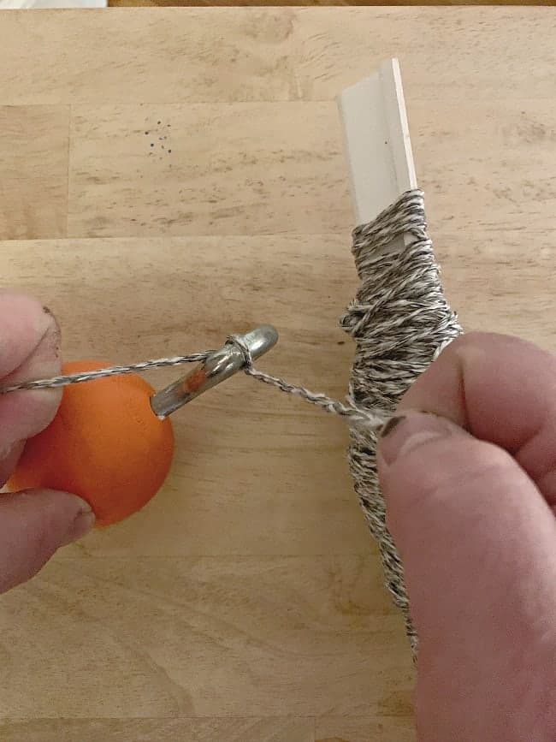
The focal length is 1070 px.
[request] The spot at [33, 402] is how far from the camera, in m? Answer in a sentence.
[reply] The spot at [33, 402] sits 0.260 m from the camera.
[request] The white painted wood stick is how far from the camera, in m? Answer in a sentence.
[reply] The white painted wood stick sits 0.279 m from the camera.
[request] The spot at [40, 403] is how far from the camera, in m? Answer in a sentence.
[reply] The spot at [40, 403] sits 0.261 m from the camera.
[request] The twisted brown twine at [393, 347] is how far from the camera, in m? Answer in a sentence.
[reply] The twisted brown twine at [393, 347] sits 0.271 m from the camera.
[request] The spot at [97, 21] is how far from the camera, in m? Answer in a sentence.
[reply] The spot at [97, 21] sits 0.319 m from the camera.
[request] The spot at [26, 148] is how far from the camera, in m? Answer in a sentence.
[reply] The spot at [26, 148] sits 0.316 m from the camera.
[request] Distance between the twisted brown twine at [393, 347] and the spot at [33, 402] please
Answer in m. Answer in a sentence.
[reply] The 3D distance between the twisted brown twine at [393, 347] and the spot at [33, 402] comes to 0.090 m.
